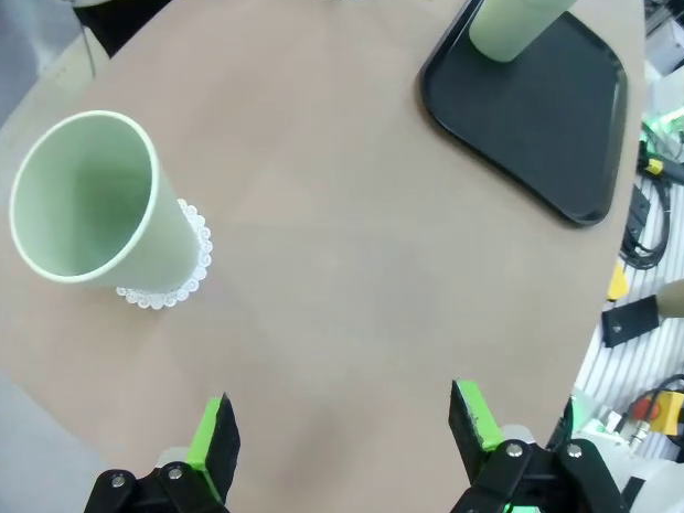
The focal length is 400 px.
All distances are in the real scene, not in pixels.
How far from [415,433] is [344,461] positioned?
0.066 m

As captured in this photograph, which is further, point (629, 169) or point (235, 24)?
point (629, 169)

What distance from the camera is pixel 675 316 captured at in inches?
20.87

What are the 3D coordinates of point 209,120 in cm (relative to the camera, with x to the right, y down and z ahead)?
(-12.3, -12.5, 34.1)

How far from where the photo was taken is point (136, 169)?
8.70 inches

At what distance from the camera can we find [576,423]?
1.558ft

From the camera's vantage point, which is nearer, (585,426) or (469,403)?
(469,403)

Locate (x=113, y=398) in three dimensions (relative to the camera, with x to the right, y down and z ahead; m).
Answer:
(-0.195, 0.120, 0.286)

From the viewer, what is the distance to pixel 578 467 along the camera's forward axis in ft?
0.267

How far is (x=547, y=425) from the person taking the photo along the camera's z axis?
1.121 ft

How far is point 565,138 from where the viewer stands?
40.6 cm

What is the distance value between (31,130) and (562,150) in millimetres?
1602

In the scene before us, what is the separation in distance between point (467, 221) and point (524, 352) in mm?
139

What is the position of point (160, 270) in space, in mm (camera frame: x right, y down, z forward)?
(-110, 8, 225)

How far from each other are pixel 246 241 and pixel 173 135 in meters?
0.124

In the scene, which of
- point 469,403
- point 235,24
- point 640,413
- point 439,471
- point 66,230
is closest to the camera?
point 469,403

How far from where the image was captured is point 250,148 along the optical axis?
13.48 inches

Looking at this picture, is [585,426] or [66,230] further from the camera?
[585,426]

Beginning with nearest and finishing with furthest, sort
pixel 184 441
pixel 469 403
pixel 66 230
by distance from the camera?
pixel 469 403 → pixel 66 230 → pixel 184 441

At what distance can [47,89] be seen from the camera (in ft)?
3.723

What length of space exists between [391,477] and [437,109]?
353 mm

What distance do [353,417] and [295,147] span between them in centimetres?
24.1

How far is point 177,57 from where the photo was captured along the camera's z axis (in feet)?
1.142
